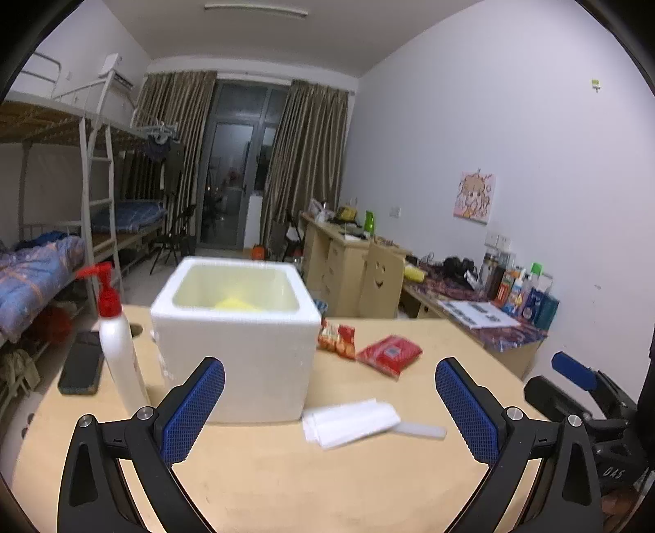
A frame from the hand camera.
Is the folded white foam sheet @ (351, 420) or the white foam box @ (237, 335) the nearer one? The white foam box
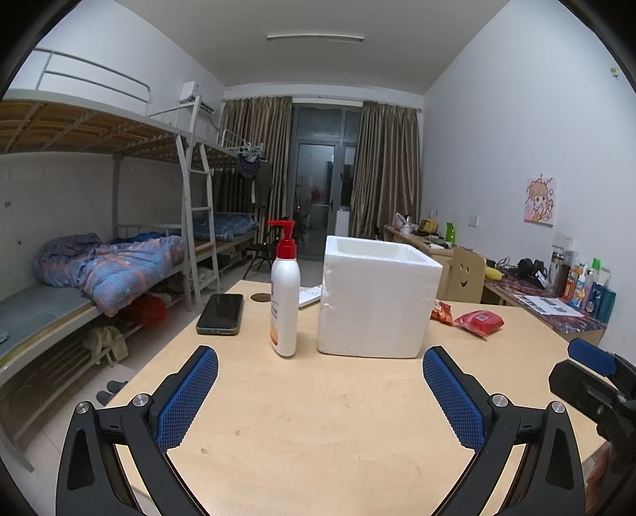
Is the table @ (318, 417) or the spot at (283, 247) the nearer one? The table @ (318, 417)
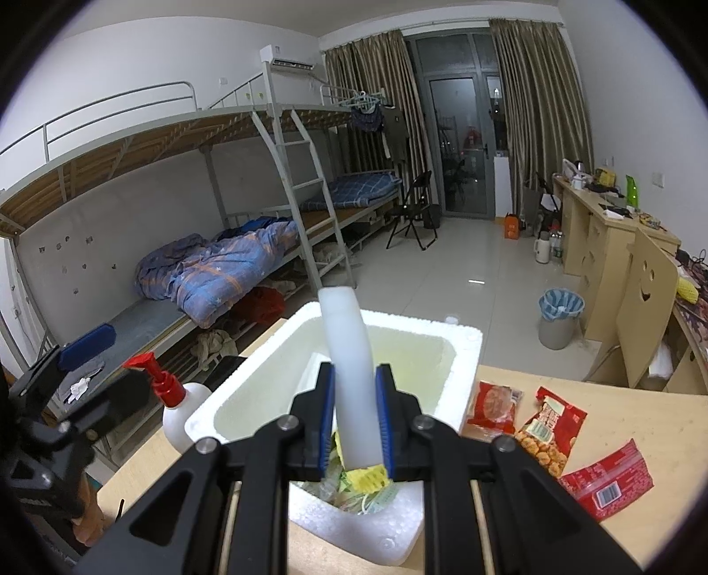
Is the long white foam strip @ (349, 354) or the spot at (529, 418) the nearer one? The long white foam strip @ (349, 354)
